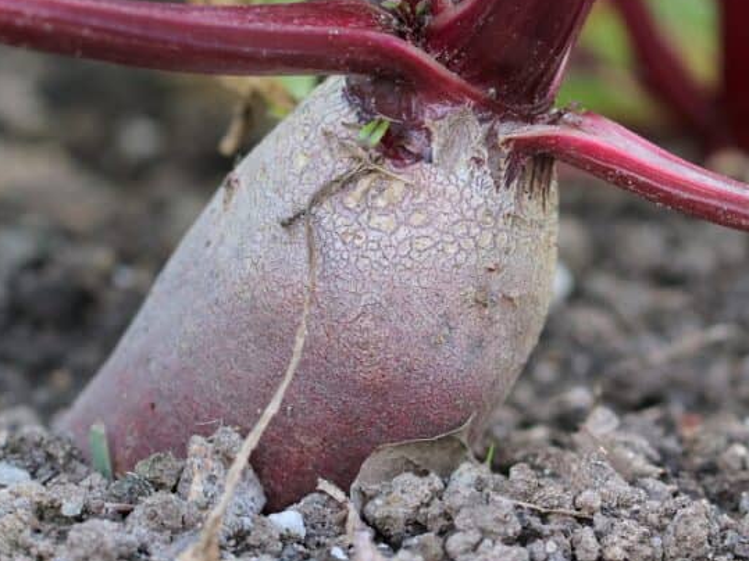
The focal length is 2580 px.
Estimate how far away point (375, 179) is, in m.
0.339
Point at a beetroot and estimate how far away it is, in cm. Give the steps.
Location: (371, 307)
Endpoints: (77, 435), (552, 179)
Apparent size = sqrt((552 - 77)^2 + (435 - 179)^2) = 540 px
True size: about 7.1 cm
Depth = focal length * true size / apparent size = 2580 * 7.1 / 540 = 33.9 cm
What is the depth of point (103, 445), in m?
0.360
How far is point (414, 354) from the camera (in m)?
0.338
